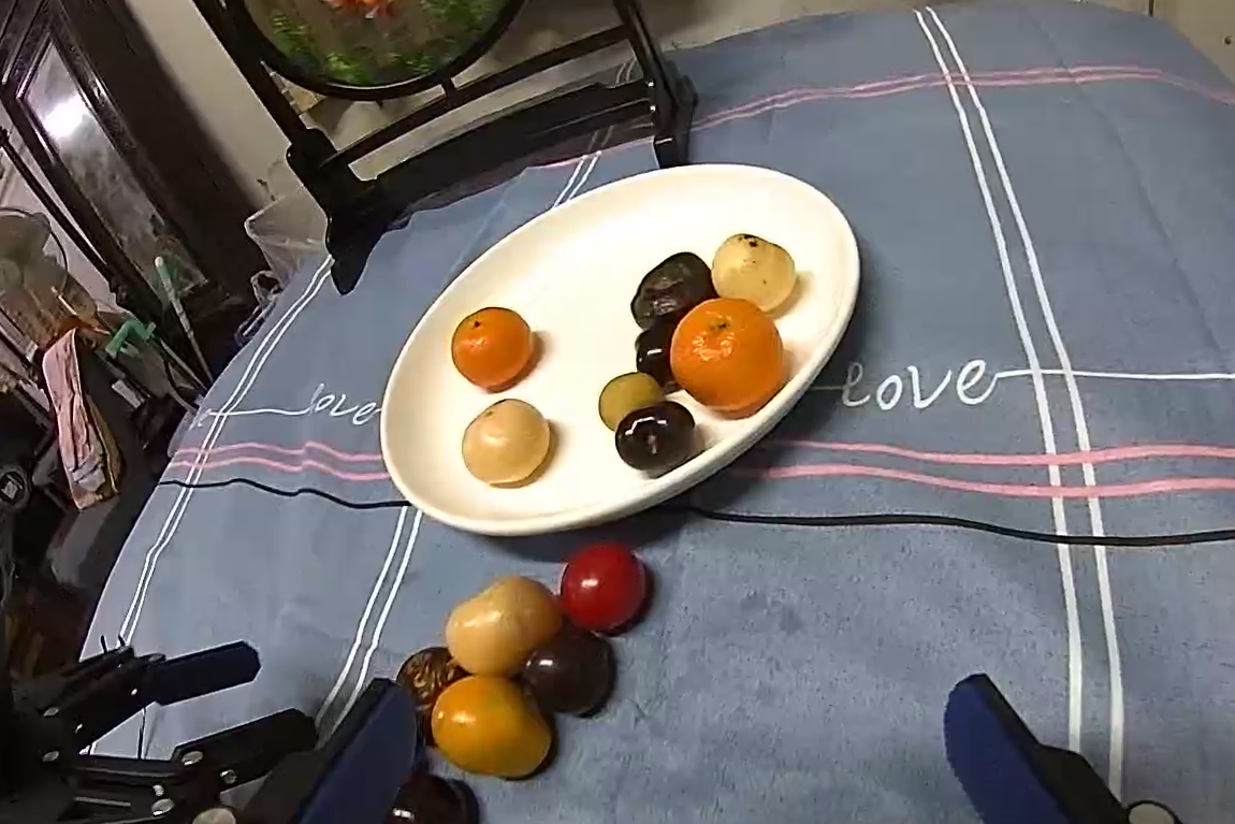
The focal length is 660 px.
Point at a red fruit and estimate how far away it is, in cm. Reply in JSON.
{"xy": [606, 584], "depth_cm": 23.5}
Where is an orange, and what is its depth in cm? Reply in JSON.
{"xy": [725, 351], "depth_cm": 25.0}
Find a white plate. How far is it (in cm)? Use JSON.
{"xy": [570, 270], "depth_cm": 38.5}
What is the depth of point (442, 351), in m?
0.368
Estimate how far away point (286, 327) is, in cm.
54.1
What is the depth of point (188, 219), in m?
1.163
